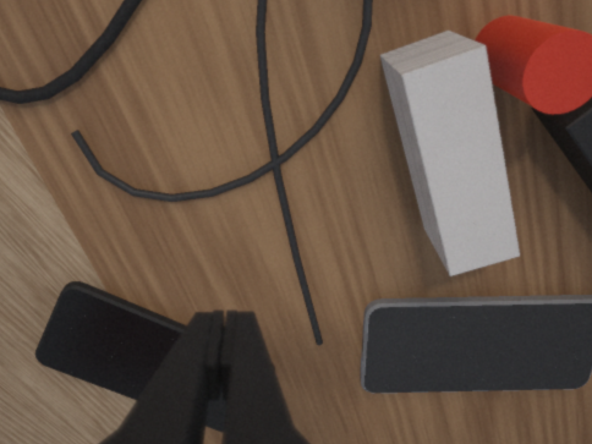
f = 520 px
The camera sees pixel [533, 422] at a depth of 376 mm.
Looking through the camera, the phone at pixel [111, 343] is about 324 mm away.
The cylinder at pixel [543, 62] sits 203 mm from the camera.
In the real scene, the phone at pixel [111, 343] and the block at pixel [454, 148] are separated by 235 mm, point to point.
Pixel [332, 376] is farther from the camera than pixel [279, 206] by 58 mm.
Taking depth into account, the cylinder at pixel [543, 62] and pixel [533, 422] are 281 mm apart.
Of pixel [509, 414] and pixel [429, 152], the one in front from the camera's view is pixel [429, 152].
